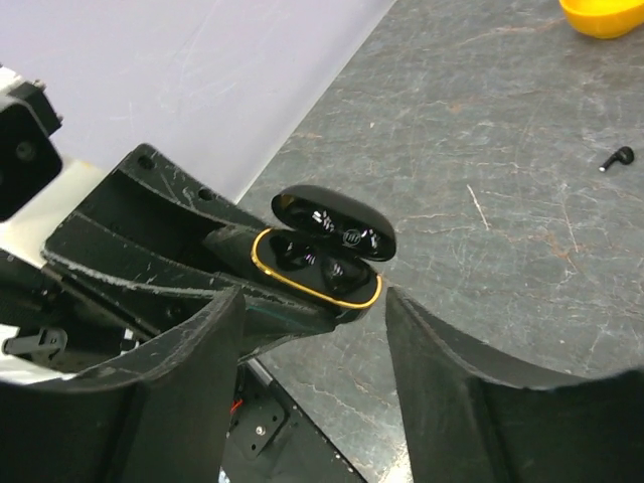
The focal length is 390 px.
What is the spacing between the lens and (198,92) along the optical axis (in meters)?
0.645

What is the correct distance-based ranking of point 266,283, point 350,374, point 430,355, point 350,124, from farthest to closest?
point 350,124
point 350,374
point 266,283
point 430,355

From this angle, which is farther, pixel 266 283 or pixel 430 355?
pixel 266 283

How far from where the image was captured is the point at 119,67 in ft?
1.833

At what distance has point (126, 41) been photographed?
1.806 ft

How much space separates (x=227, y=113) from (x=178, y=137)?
9.8 centimetres

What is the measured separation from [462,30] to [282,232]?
60.0cm

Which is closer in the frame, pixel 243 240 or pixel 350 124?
pixel 243 240

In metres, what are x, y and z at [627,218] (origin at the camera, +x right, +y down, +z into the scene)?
(0.297, -0.023, 0.376)

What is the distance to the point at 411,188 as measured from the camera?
52.0cm

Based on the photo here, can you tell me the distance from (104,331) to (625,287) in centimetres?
43.8

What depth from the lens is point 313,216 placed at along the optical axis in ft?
0.512

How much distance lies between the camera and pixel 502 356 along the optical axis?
0.084 meters

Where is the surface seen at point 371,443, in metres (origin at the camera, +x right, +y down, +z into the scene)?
(0.053, 0.205, 0.399)

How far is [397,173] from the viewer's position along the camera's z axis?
543 mm

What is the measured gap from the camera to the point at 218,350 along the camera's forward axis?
0.358 ft

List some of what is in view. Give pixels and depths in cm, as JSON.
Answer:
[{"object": "case", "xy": [317, 267], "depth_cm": 15.7}]

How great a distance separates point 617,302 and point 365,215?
0.323 metres
